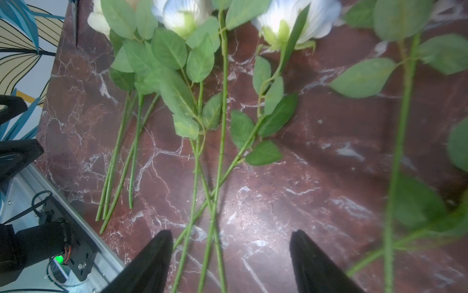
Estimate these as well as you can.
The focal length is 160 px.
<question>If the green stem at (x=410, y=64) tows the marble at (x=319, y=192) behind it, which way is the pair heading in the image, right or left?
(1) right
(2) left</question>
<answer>1</answer>
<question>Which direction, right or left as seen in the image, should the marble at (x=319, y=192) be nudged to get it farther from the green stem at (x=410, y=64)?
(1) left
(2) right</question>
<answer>1</answer>
